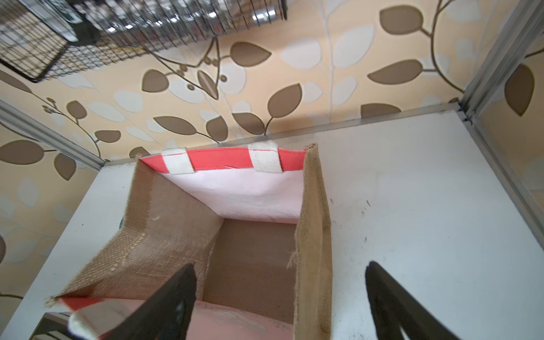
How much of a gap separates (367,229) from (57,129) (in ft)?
3.04

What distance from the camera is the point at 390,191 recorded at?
38.0cm

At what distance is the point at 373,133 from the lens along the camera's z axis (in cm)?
45.7

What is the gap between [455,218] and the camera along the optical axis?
1.073ft

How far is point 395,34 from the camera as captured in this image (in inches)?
13.63

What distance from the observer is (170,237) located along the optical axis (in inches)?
10.74

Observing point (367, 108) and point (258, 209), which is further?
point (367, 108)

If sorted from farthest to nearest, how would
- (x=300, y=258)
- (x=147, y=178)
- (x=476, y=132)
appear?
1. (x=476, y=132)
2. (x=147, y=178)
3. (x=300, y=258)

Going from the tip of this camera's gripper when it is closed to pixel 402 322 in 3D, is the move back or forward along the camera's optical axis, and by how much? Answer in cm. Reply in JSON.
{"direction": "back", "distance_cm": 2.8}

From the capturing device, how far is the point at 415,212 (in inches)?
13.72

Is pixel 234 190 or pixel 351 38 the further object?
pixel 351 38

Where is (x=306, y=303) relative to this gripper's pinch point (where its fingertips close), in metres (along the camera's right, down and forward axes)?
(0.025, 0.059, 0.068)

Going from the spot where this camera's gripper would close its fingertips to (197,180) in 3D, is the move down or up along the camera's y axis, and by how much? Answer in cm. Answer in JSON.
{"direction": "up", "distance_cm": 3.3}

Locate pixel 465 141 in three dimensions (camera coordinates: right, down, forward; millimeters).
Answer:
(384, -48, 386)

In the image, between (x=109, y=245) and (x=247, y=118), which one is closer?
(x=109, y=245)

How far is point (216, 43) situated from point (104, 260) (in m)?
0.37

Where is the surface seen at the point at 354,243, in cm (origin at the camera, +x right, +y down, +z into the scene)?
(14.4, 13.3, 35.2)

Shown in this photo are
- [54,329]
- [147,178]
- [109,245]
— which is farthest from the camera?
[54,329]

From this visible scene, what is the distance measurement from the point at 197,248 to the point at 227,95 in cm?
33.0

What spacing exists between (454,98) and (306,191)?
1.656ft

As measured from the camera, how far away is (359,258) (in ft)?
1.11

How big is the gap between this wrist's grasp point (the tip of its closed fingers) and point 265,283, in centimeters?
30.2

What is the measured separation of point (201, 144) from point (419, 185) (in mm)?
592

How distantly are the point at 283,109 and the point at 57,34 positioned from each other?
1.316ft

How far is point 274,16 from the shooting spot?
0.19m

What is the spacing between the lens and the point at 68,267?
0.52 metres

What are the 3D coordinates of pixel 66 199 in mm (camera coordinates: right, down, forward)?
(-724, 107, 653)
